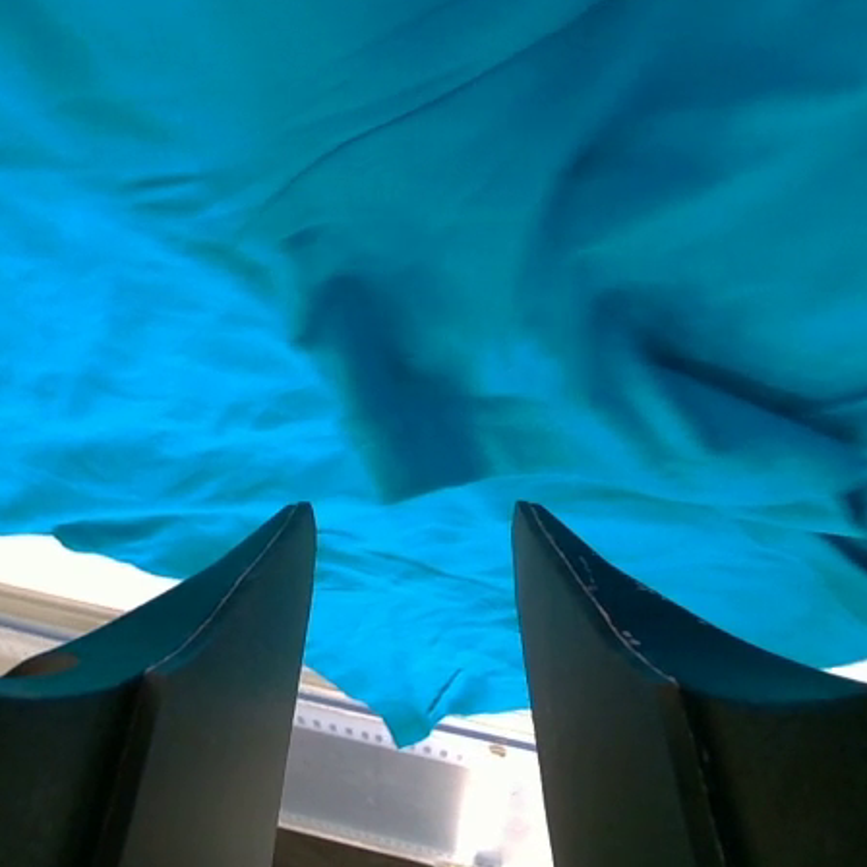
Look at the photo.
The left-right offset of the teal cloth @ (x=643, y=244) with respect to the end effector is 48mm to the right.
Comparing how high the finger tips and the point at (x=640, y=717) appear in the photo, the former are higher.
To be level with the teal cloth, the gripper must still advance 45mm.
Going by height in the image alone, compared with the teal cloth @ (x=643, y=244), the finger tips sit lower.
